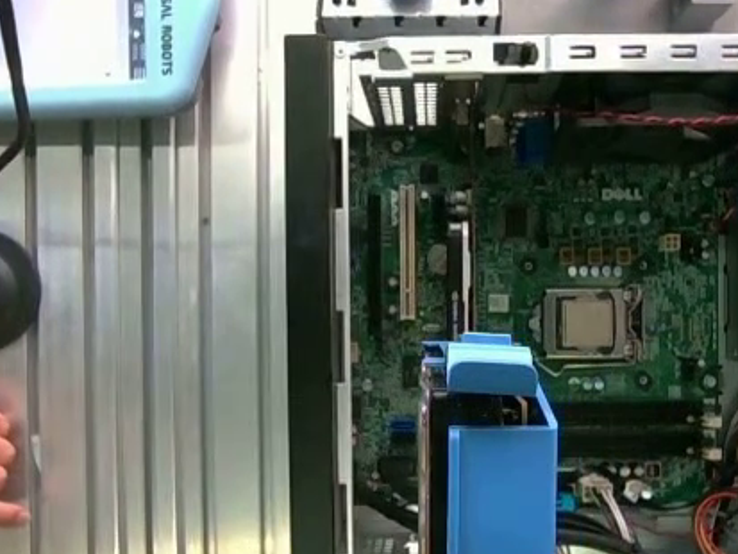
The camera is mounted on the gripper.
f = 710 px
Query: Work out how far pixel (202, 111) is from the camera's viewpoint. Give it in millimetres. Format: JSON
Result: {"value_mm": 497}
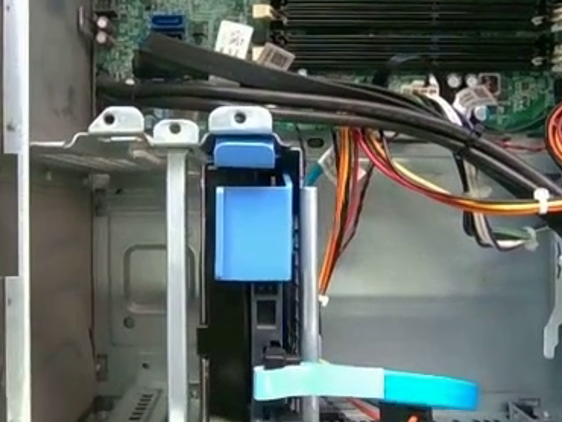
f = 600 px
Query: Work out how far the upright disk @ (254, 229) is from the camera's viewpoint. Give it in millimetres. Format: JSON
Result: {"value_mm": 166}
